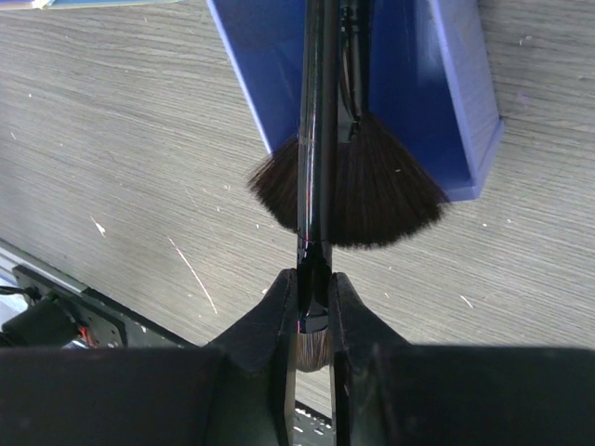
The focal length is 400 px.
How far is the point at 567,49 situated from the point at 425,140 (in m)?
0.064

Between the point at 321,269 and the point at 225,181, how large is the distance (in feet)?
0.545

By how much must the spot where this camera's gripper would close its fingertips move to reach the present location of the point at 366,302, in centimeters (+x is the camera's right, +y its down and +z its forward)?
(4.0, 3.3, 11.4)

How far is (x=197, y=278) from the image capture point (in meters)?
0.350

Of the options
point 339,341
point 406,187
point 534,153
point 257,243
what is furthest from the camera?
point 257,243

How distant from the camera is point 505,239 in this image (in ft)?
0.642

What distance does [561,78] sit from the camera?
155 millimetres

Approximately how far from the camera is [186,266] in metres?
0.351

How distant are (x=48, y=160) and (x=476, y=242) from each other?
37.8cm

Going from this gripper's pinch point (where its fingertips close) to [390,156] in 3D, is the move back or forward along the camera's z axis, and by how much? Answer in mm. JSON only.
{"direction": "back", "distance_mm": 22}

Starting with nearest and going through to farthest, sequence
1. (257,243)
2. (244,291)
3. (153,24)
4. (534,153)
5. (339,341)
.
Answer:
(339,341) < (534,153) < (153,24) < (257,243) < (244,291)

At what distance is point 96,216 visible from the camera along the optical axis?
390mm

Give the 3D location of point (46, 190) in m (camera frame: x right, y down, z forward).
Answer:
(-0.251, -0.033, 0.416)

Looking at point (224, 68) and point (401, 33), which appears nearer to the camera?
point (401, 33)

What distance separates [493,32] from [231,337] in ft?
0.519

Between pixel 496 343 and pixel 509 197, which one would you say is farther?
pixel 496 343

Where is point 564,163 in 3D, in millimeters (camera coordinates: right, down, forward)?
(116, -26, 167)

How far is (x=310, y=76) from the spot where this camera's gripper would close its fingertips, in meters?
0.070

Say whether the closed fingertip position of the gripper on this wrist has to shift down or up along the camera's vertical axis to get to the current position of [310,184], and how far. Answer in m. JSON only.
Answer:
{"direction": "up", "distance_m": 0.032}

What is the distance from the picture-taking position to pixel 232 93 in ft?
0.794

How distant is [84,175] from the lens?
36.7cm

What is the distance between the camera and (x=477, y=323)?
22.6cm

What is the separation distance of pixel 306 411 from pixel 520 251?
0.154 meters

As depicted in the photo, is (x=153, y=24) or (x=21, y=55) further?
(x=21, y=55)

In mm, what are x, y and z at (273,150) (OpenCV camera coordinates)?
(-9, -27, 155)

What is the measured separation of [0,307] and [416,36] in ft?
2.473

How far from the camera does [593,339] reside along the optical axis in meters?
0.195
